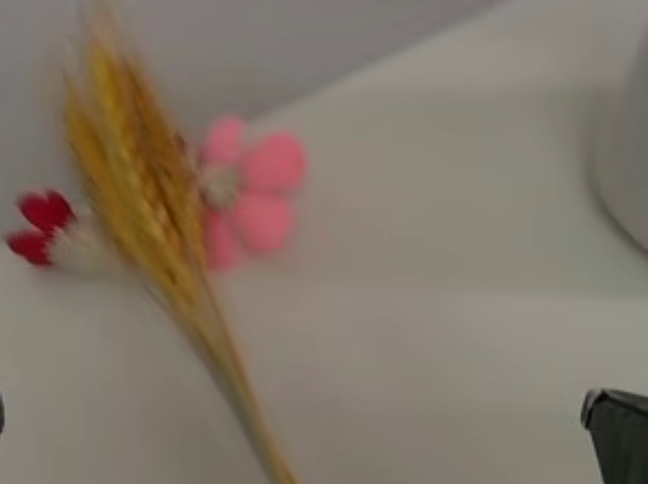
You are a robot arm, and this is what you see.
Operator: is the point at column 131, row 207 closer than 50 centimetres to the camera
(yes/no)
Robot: Yes
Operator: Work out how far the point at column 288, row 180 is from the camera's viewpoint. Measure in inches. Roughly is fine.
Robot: 11 inches or so.
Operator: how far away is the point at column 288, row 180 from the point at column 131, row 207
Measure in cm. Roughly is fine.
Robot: I get 5 centimetres.
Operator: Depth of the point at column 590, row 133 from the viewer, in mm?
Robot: 309 millimetres from the camera.
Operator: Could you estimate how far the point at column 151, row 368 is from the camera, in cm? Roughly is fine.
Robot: 25 centimetres from the camera.
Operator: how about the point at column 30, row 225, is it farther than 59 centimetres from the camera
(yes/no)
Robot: No
